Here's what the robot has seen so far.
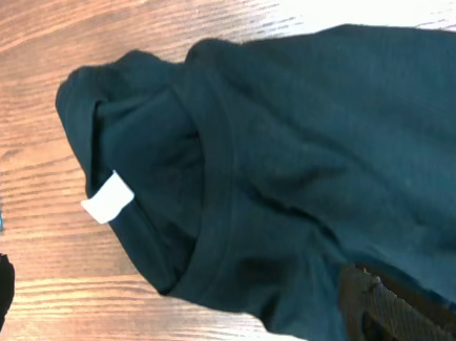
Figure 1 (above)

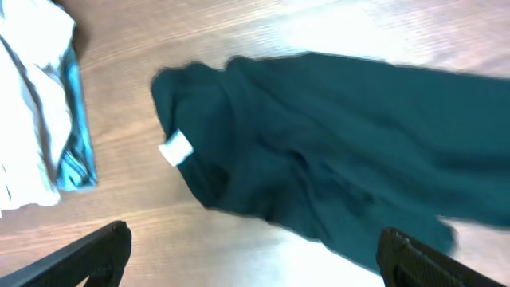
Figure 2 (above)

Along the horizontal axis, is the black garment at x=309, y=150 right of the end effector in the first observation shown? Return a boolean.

True

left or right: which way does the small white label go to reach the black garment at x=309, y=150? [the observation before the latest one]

Right.

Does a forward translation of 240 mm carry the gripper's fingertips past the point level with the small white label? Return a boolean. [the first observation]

True

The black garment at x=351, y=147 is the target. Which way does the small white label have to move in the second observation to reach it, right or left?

Right.

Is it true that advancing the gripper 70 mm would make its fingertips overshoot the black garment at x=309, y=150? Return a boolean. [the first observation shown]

False

